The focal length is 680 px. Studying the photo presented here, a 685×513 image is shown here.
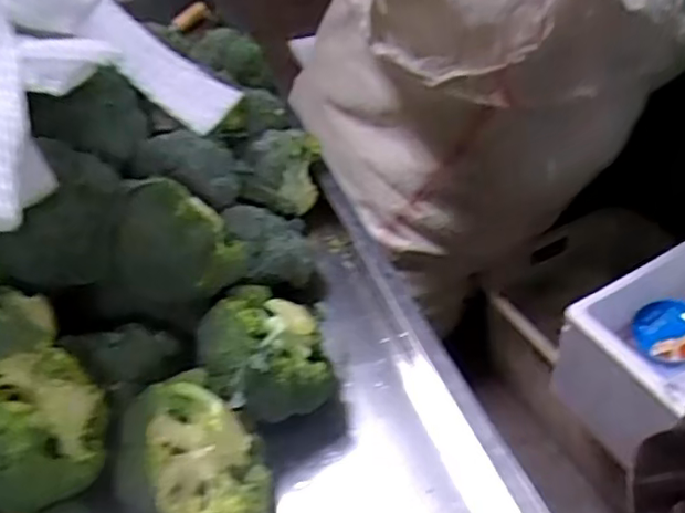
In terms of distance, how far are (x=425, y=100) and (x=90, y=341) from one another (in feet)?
2.390

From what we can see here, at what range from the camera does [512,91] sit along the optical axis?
3.150 feet

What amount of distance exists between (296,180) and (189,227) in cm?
24.4

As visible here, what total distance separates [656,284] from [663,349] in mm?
105

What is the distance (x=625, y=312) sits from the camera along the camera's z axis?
3.590ft

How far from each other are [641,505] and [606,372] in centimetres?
69.9

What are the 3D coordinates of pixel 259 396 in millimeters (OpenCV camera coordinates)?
(-68, 114, 550)

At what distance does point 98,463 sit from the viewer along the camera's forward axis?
0.468 meters

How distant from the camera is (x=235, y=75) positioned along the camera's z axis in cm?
92.5

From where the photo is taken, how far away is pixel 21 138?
41.2 cm

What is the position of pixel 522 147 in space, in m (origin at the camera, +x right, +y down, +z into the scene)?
(0.269, -0.163, 1.012)

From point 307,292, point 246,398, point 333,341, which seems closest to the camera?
point 246,398

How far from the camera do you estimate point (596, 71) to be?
3.009 ft

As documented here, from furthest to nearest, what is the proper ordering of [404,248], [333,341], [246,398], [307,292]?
1. [404,248]
2. [307,292]
3. [333,341]
4. [246,398]

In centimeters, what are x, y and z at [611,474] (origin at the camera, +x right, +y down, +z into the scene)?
(52.0, 42.2, 130.6)

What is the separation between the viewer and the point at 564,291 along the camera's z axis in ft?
5.110

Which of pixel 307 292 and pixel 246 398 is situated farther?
pixel 307 292

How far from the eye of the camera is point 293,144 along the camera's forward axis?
2.534ft

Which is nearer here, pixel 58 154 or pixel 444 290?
pixel 58 154

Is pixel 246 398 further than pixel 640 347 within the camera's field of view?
No

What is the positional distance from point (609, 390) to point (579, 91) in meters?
0.435

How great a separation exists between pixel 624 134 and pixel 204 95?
0.703 metres

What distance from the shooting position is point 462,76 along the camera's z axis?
977 millimetres
